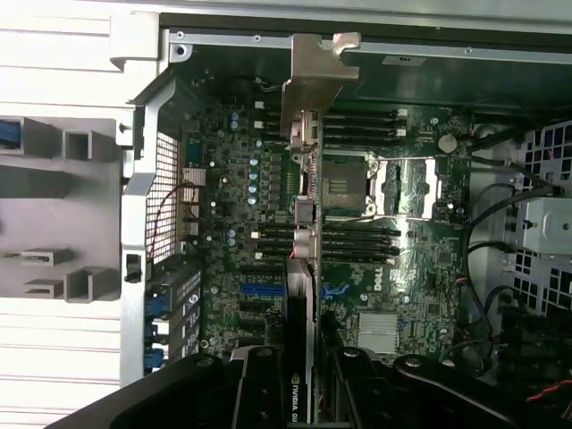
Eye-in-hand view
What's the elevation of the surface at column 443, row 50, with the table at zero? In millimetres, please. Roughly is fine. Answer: 163
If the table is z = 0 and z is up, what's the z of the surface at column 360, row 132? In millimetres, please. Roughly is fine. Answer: 19
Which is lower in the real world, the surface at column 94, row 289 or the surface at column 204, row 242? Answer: surface at column 204, row 242
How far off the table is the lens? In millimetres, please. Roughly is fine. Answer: 397
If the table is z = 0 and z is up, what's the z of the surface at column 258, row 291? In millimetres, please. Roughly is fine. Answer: 24
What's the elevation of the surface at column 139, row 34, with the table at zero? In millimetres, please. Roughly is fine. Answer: 168
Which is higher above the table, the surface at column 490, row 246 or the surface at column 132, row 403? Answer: surface at column 132, row 403
